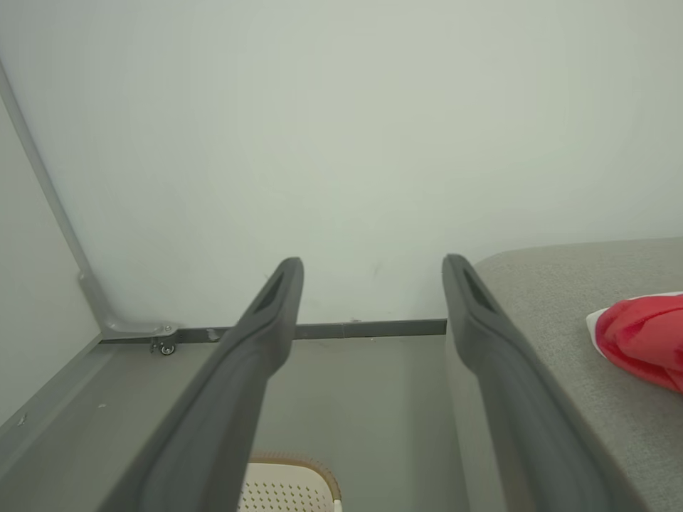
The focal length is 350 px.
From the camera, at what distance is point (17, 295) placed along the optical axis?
775 millimetres

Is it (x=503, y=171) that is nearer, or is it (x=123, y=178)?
(x=503, y=171)

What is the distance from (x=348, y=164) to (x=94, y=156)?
1.938ft

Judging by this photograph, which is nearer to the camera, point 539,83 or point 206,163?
point 539,83

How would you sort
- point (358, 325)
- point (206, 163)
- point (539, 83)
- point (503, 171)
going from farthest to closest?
point (358, 325) > point (206, 163) > point (503, 171) > point (539, 83)

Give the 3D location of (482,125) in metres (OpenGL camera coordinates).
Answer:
(0.270, 0.250, -0.682)

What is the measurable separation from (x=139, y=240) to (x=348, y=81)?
642 mm

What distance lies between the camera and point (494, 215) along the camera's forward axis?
2.479 feet

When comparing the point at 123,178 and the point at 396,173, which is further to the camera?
the point at 123,178

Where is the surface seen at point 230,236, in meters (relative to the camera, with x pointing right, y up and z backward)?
(-0.270, 0.047, -0.874)

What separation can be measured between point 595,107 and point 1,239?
1222mm

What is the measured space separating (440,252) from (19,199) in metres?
0.967

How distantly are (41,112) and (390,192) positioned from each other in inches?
31.71

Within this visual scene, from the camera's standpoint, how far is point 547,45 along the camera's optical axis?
60.5cm

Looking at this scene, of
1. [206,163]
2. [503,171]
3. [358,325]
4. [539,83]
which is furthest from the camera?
[358,325]

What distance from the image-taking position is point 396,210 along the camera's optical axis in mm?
786

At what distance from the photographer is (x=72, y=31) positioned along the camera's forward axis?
735mm

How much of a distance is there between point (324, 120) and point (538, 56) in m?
0.400

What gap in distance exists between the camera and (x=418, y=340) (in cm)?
90.8

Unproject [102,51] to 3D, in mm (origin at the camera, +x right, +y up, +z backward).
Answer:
(-483, 414, -742)

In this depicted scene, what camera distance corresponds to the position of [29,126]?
0.835m

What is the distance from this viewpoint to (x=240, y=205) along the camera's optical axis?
0.838 m

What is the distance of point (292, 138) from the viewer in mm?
755
